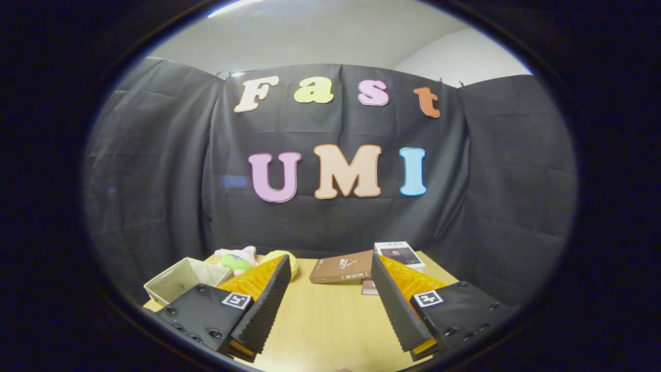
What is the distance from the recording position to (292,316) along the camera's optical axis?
1.213 ft

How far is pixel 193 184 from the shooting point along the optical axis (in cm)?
74.4

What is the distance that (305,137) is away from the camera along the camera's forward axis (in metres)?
0.882

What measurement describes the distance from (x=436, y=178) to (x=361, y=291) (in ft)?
2.641

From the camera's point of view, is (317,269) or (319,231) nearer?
(317,269)

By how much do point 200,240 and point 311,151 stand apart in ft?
2.997

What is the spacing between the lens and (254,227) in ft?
2.949

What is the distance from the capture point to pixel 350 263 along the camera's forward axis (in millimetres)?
600

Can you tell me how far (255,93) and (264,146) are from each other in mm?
478

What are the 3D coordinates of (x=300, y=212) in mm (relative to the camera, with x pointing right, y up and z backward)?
(-184, -125, -901)

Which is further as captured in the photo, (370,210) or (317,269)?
(370,210)

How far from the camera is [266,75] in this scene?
33.70 inches

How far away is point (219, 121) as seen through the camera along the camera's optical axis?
83.6cm

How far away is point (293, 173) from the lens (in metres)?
0.892

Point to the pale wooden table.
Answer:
[330,320]

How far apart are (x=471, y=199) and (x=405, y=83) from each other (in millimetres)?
984

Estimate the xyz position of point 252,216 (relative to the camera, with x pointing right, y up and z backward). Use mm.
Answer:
(-476, -158, -897)

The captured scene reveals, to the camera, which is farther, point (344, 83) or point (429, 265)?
point (344, 83)
